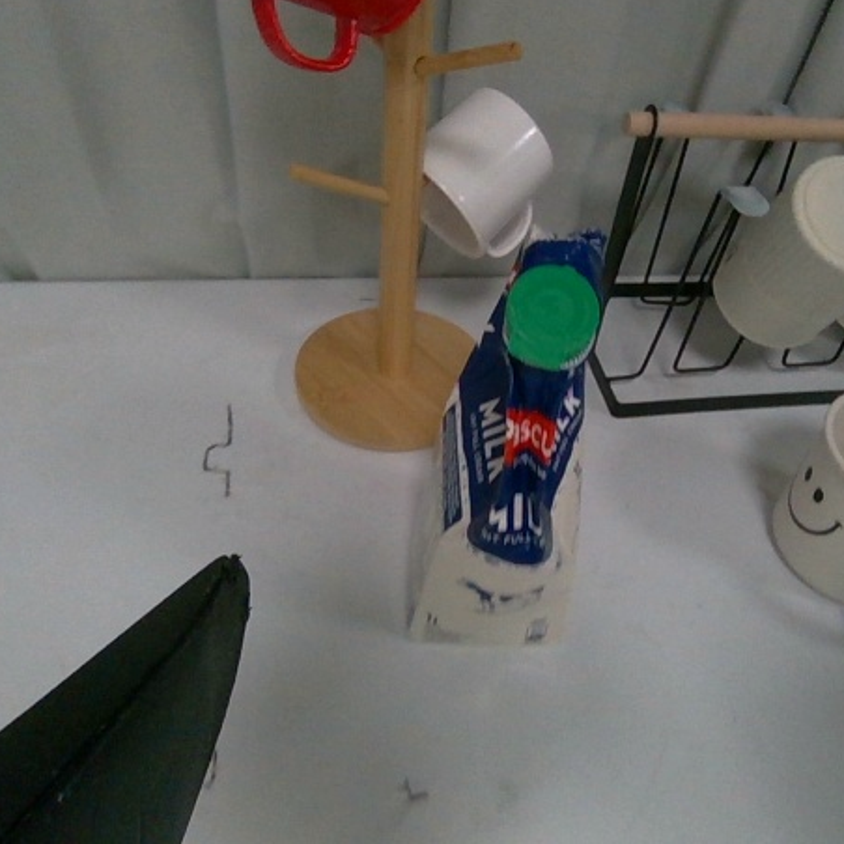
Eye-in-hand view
> Give me the width of the green cap at column 553, row 312, please. Measure in m.
0.029 meters wide.
> Is the green cap at column 553, row 312 or is the cup at column 488, row 154 the farther one from the camera?
It would be the cup.
